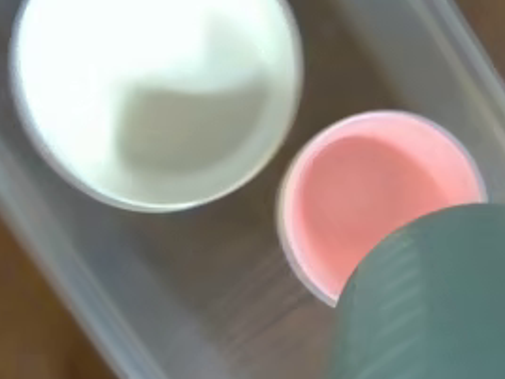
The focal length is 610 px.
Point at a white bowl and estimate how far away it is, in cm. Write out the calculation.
Pixel: (159, 68)
Opposite edges: (12, 66), (302, 66)
Apparent span = 302 - 12 = 290 px
Real span: about 12.3 cm
Distance from the camera = focal length * real span / apparent span = 610 * 12.3 / 290 = 25.9 cm
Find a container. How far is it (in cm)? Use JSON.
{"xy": [185, 295], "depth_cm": 33.9}
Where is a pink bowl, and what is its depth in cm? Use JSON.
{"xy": [381, 170], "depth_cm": 24.0}
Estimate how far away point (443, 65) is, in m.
0.34
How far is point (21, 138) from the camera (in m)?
0.27
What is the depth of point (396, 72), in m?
0.33
